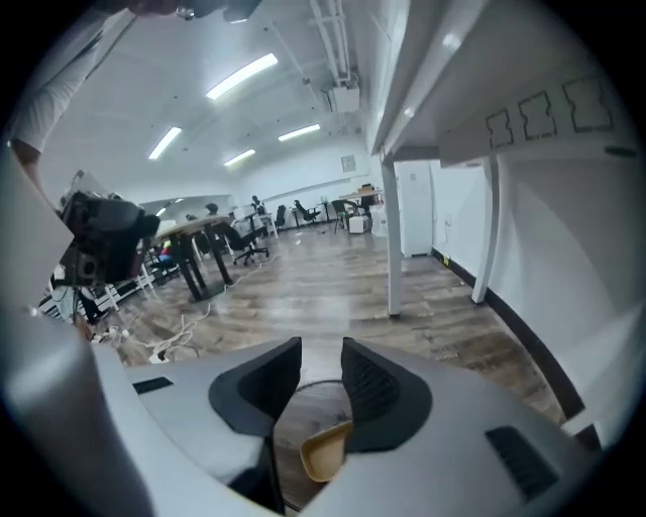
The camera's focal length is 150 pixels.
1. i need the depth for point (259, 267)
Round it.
2.01 m.
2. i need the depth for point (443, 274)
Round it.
0.92 m.
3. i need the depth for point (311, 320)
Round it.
0.81 m.
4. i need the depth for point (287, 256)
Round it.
2.21 m.
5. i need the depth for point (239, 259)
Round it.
2.78 m.
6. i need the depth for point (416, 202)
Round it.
1.15 m.
